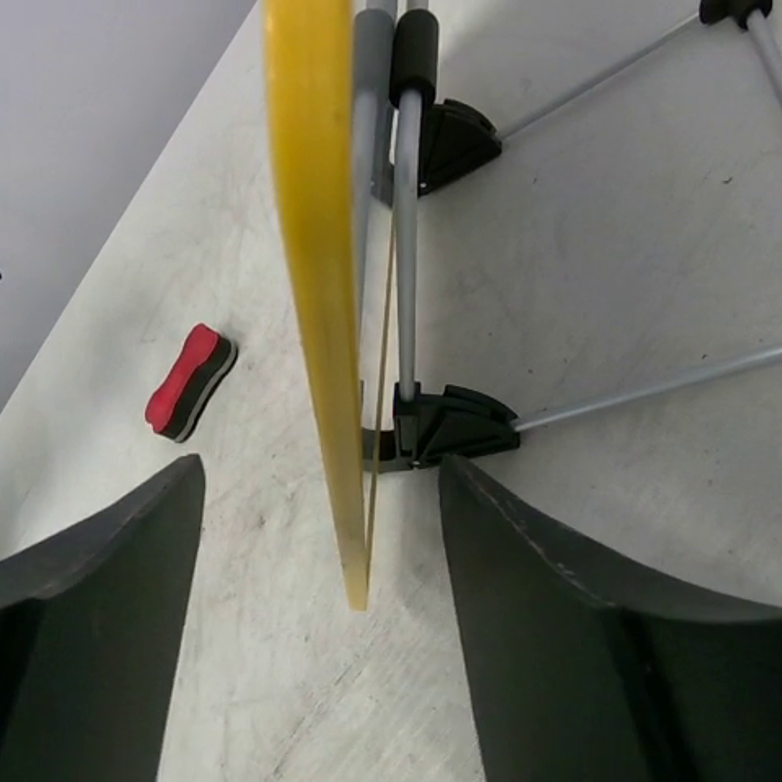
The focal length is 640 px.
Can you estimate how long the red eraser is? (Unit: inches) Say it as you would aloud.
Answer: Three inches
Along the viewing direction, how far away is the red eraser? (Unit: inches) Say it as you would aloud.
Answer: Fifteen inches
